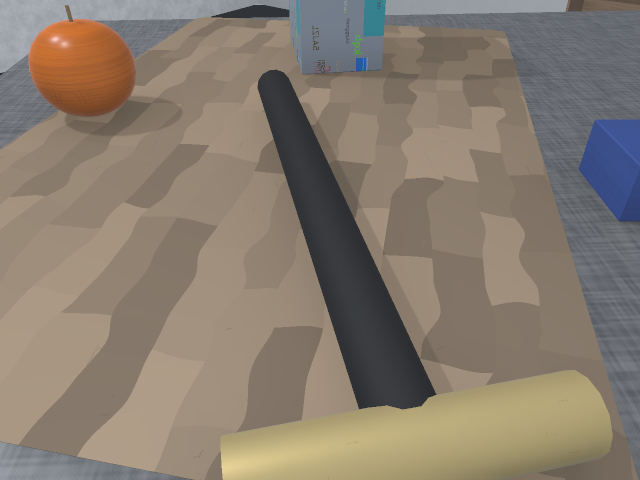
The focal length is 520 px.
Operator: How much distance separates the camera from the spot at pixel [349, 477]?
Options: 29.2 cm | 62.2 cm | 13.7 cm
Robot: 13.7 cm
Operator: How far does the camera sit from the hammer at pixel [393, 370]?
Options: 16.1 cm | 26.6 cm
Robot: 16.1 cm
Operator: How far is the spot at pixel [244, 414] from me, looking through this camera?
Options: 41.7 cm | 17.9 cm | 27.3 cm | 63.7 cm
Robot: 17.9 cm
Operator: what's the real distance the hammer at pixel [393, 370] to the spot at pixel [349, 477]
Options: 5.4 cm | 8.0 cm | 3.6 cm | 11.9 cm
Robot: 3.6 cm
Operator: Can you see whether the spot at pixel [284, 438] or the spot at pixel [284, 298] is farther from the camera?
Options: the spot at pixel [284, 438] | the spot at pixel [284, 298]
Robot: the spot at pixel [284, 298]
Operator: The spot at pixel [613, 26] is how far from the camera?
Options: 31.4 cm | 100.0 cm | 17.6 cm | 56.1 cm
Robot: 56.1 cm
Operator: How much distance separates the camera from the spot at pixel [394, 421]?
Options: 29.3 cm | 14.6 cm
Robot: 14.6 cm
